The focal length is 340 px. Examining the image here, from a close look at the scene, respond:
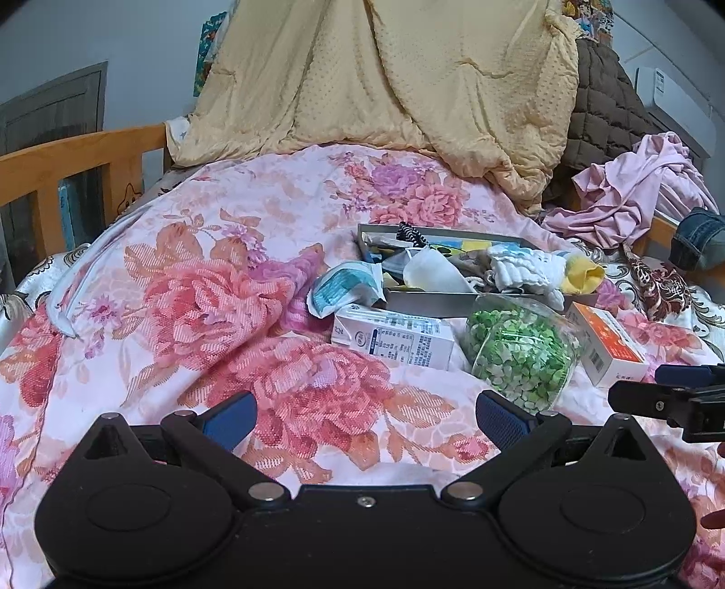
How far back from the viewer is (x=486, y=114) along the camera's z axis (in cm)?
90.7

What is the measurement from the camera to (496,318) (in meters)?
0.340

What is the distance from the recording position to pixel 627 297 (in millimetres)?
489

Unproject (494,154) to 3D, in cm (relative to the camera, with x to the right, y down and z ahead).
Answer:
(32.4, -40.6, 75.6)

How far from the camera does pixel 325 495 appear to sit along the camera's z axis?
59mm

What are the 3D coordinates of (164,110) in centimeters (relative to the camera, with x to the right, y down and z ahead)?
(-82.1, -81.9, 100.7)

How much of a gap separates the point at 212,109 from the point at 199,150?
1.136 ft

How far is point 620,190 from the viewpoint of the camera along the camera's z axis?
59.6 centimetres

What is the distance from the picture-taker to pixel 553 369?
0.282 meters

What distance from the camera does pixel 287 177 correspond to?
0.648m

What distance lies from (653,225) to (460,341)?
0.649m

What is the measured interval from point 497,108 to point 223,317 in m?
1.076

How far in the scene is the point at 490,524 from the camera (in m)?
0.050

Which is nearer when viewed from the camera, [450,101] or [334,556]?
[334,556]

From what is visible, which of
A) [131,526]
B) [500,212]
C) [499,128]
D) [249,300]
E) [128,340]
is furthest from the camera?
[499,128]

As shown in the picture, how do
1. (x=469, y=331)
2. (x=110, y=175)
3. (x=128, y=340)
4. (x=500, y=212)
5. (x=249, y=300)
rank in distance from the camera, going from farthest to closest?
(x=500, y=212) → (x=110, y=175) → (x=469, y=331) → (x=249, y=300) → (x=128, y=340)

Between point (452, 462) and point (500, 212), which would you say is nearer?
point (452, 462)

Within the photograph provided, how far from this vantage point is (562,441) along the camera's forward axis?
0.263 feet

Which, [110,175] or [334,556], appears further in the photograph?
[110,175]

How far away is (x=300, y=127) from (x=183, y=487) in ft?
2.958

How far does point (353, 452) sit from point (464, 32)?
1332 millimetres

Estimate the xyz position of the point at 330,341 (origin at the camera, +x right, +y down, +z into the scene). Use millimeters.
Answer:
(-35, 28, 328)

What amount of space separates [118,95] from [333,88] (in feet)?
3.345
